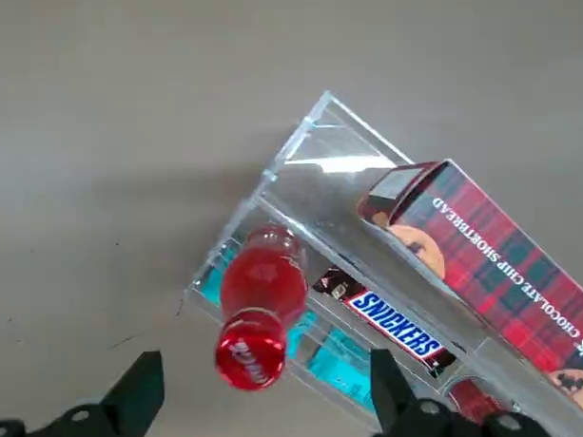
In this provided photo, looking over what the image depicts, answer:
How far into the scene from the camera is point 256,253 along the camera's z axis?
218 millimetres

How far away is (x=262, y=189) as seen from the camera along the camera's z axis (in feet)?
0.77

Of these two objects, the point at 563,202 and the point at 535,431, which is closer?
the point at 535,431

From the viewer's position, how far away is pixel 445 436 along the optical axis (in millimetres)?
87

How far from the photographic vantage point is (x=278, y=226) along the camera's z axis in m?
0.27

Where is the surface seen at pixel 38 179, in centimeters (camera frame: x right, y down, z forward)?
(-27.1, -4.2, 39.1)

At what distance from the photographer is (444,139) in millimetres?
384

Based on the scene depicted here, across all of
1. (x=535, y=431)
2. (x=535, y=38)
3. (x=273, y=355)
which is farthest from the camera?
(x=535, y=38)

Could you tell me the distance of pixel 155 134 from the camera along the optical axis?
0.38m

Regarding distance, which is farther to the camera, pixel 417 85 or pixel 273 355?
pixel 417 85

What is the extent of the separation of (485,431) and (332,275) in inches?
8.66

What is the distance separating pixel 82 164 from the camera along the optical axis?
38.9cm

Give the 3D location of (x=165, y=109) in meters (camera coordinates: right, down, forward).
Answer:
(-0.131, -0.113, 0.381)

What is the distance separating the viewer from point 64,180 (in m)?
0.39

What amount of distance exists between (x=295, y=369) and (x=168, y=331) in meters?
0.15

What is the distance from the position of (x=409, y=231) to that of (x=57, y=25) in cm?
40.7

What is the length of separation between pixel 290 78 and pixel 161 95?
13.4cm

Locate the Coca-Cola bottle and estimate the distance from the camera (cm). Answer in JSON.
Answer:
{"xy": [258, 300], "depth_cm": 18.1}
